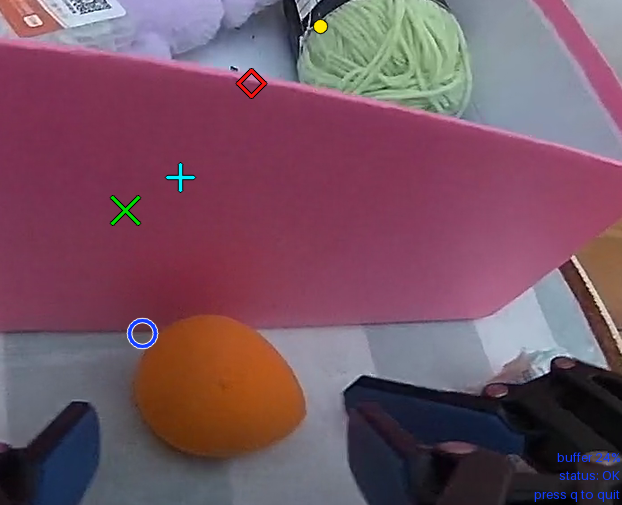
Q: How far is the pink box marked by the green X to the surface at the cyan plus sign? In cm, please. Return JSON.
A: {"answer_cm": 1.6}
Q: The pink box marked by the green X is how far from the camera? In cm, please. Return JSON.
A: {"answer_cm": 14.9}
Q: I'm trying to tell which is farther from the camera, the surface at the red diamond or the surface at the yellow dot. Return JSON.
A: {"answer": "surface at the yellow dot"}
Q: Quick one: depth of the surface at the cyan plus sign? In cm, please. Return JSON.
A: {"answer_cm": 14.3}
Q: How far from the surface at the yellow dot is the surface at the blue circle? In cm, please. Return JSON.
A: {"answer_cm": 15.6}
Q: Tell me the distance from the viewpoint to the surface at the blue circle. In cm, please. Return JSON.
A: {"answer_cm": 20.6}
